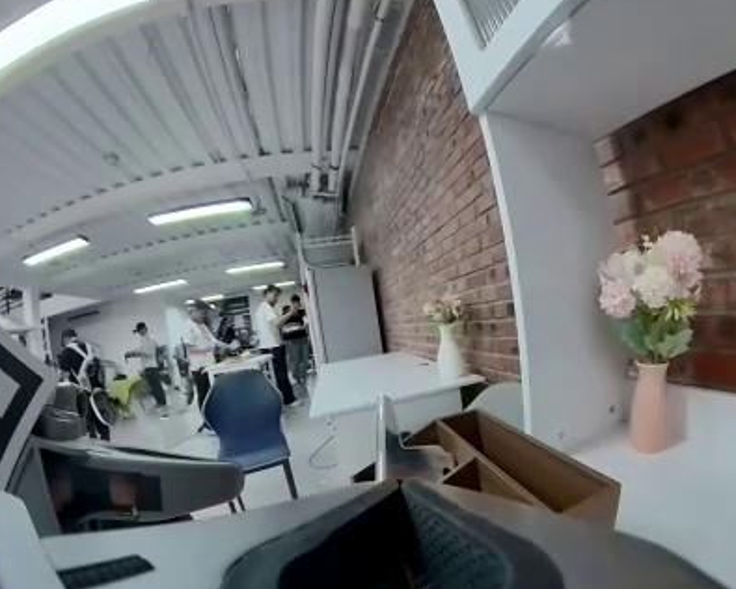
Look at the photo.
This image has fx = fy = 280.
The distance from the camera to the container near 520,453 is 20.7 centimeters.
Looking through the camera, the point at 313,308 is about 238.1 centimeters away.
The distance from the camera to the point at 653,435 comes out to 23.8 centimeters.
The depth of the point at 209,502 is 12.7 centimeters.
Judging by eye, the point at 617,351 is 34.9 centimeters from the camera.
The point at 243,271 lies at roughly 432.6 centimeters from the camera.
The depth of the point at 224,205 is 302.2 centimeters.
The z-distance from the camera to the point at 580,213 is 36.2 centimeters.
